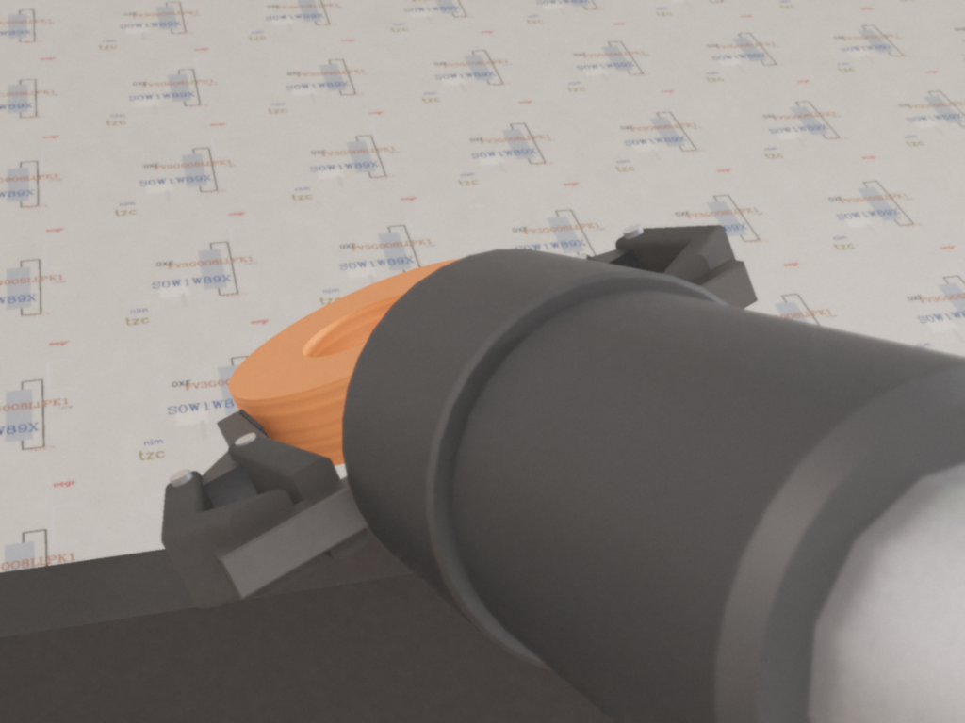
**Report the depth value at the surface at (613, 327).
(A) 191 mm (B) 124 mm (C) 52 mm (D) 80 mm**
A

**Give me the direct distance from the surface at (925, 470) to the surface at (893, 517). Answer in millimeters.**
7 mm

**Give me the range from the camera to the surface at (925, 470).
(A) 14 mm (B) 64 mm (C) 140 mm (D) 30 mm**
C

**The surface at (503, 264) — depth?
(A) 151 mm (B) 235 mm**
B

**the camera and the surface at (587, 391) more than 120 mm apart?
(A) No (B) Yes**
B

